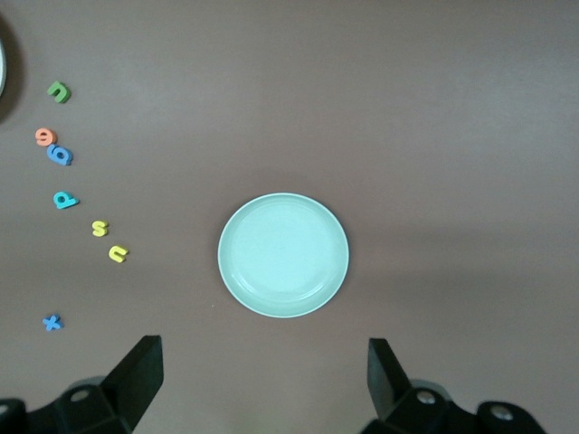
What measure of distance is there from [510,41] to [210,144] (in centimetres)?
45.7

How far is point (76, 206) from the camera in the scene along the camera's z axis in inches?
21.57

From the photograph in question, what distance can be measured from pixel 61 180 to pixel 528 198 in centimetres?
72.3

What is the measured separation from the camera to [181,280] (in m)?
0.57

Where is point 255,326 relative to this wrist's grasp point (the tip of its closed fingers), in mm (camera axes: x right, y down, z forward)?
(-50, 121, 419)

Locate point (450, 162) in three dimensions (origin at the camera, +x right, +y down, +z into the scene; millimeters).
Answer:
(240, -85, 526)

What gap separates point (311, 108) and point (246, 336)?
0.38 m

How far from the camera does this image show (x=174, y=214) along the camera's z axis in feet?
1.80

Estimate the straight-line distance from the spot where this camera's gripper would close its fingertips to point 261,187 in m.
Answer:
0.39

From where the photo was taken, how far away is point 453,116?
0.51 m

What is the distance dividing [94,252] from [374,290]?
0.46m

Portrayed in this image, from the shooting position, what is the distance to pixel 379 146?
52.3 centimetres

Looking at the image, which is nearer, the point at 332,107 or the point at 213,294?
the point at 332,107

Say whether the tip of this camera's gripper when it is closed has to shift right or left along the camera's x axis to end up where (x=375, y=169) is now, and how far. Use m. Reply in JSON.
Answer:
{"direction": "right", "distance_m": 0.138}

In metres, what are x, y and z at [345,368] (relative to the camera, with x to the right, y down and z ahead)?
(0.091, 0.256, 0.595)

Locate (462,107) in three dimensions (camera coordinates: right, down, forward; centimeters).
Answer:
(25.1, -16.4, 51.0)

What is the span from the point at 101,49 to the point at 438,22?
483 mm

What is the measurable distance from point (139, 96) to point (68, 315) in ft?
1.25

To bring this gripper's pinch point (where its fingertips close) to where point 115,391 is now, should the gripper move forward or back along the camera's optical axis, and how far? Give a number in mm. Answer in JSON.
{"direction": "back", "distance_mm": 51}

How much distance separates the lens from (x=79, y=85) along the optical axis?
20.16 inches

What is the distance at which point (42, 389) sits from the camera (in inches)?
24.11

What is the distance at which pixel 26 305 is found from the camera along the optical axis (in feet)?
1.91

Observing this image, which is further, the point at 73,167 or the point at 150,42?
the point at 73,167

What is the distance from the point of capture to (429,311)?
1.879ft

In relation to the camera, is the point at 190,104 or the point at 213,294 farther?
the point at 213,294
